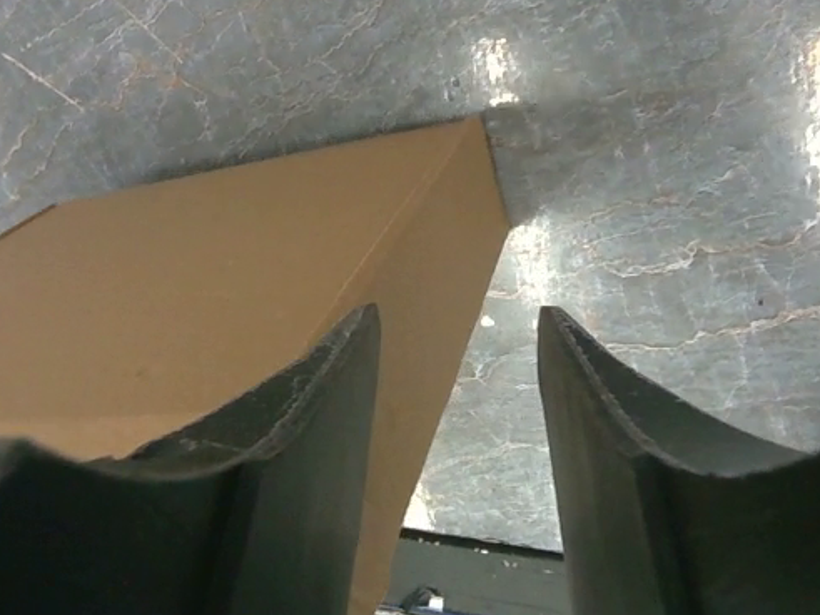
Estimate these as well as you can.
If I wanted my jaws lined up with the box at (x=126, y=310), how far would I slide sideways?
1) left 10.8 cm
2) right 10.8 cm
1
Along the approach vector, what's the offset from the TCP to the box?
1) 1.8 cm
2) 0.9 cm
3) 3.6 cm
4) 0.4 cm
3
